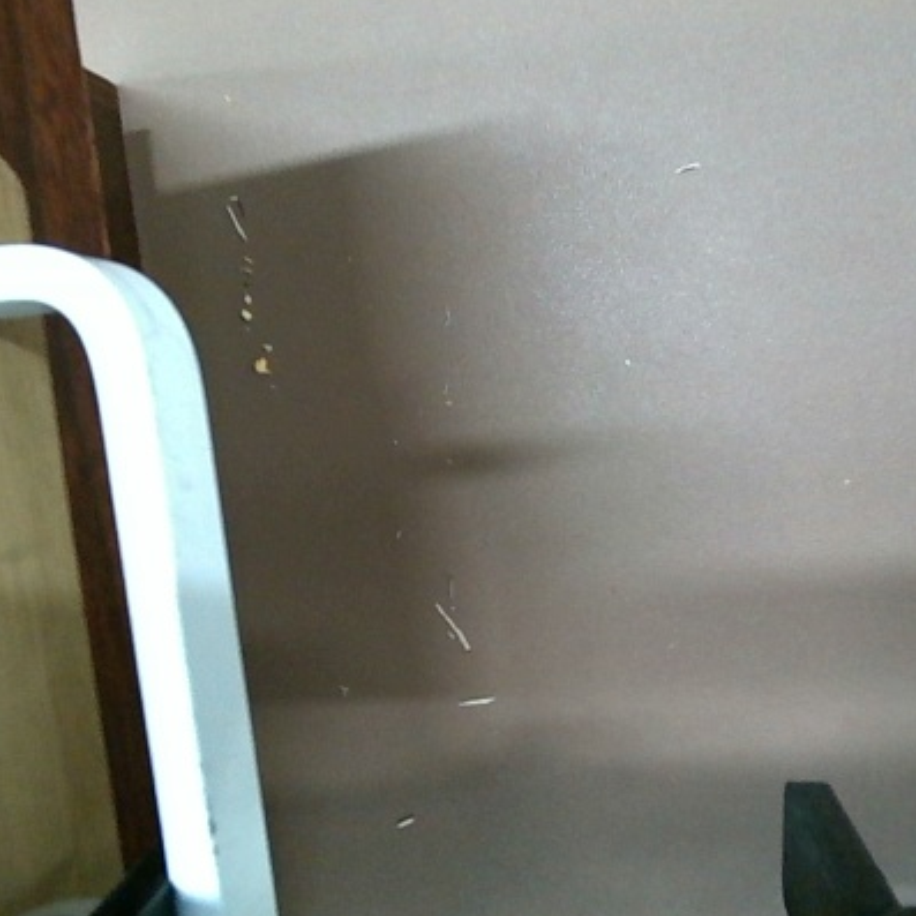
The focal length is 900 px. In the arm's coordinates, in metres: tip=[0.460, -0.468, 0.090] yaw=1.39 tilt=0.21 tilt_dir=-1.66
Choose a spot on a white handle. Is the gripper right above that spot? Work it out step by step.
White handle: at (132, 328)
Spot straight below the gripper: (615, 641)
Error right in the image ~ -0.033 m
Error up in the image ~ 0.085 m
Image right, in the arm's axes = (cos(yaw), sin(yaw)) = (cos(1.39), sin(1.39)) = (0.180, 0.984)
Image up, in the arm's axes = (-sin(yaw), cos(yaw)) = (-0.984, 0.180)
Move = error right * image right + error up * image up = -0.033 * (0.180, 0.984) + 0.085 * (-0.984, 0.180) = (-0.090, -0.017) m
New position = tip + move = (0.460, -0.468) + (-0.090, -0.017) = (0.370, -0.485) m
Length of the move = sqrt((-0.090)**2 + (-0.017)**2) = 0.092 m
Lined up (within 0.02 m)? 0.092 >= 0.02, so no
